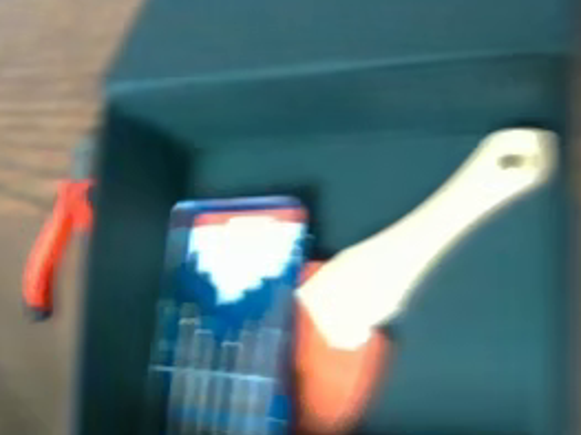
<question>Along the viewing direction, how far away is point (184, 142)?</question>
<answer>approximately 38.1 cm</answer>
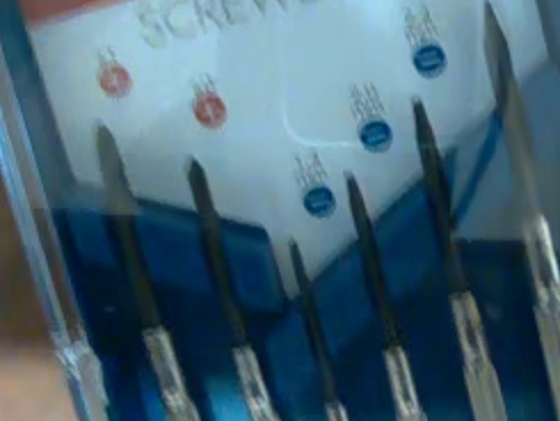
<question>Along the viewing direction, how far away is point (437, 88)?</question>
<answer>approximately 9.5 cm</answer>
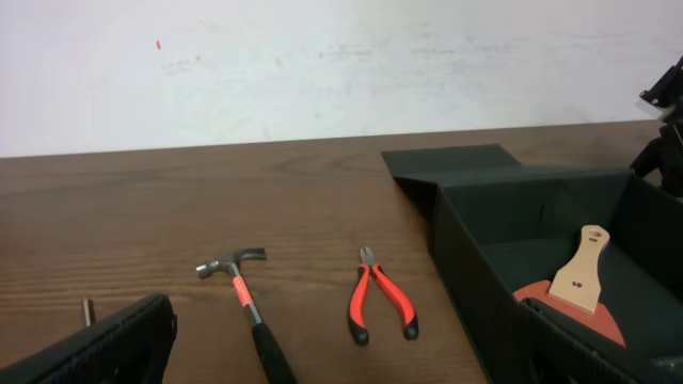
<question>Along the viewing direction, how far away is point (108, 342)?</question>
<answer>approximately 7.0 cm</answer>
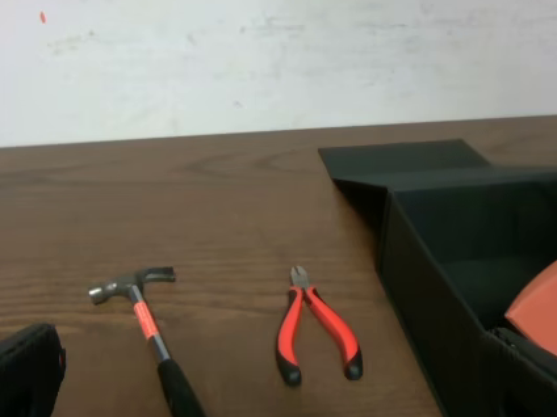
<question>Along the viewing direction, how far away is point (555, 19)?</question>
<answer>approximately 56.4 cm</answer>
